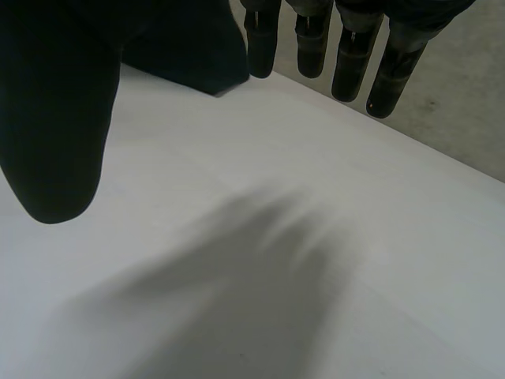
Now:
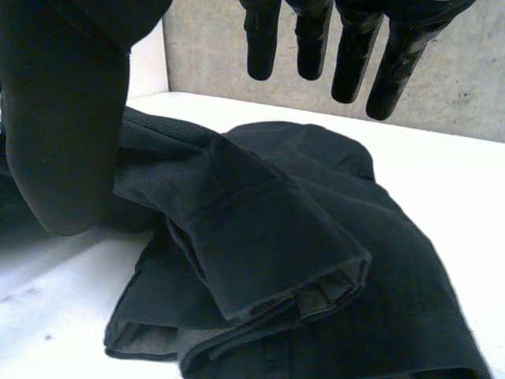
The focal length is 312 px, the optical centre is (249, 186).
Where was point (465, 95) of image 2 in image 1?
[431, 103]
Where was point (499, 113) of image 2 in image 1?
[454, 127]
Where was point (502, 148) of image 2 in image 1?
[446, 159]
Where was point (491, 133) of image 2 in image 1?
[443, 145]
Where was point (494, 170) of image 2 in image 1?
[430, 170]
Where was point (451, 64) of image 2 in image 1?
[428, 70]
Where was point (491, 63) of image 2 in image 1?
[461, 79]
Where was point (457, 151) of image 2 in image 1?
[407, 149]
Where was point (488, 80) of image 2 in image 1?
[454, 95]
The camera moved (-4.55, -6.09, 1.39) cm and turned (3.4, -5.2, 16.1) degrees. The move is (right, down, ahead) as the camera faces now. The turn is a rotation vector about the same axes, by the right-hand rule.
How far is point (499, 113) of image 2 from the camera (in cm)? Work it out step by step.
Match in image 1: (454, 127)
Lens distortion: small
With the camera's turn undone = (454, 127) rotated by (-3.4, 5.2, -16.1) degrees = (470, 82)
Disparity in y = 82 − 113 = -31 px
Pixels from centre = 82 − 186 = -104 px
Depth = (focal length × move down − pixels from centre × move ahead) ÷ disparity = (312 × (-6.09) − (-104) × 1.39) ÷ (-31) = (-1900.08 − (-144.56)) ÷ (-31) = -1755.52 ÷ (-31) = 56.6 cm
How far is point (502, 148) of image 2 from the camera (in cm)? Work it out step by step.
Match in image 1: (446, 159)
Lens distortion: small
With the camera's turn undone = (446, 159) rotated by (-3.4, 5.2, -16.1) degrees = (472, 116)
Disparity in y = 116 − 148 = -32 px
Pixels from centre = 116 − 186 = -70 px
Depth = (focal length × move down − pixels from centre × move ahead) ÷ disparity = (312 × (-6.09) − (-70) × 1.39) ÷ (-32) = (-1900.08 − (-97.3)) ÷ (-32) = -1802.78 ÷ (-32) = 56.3 cm
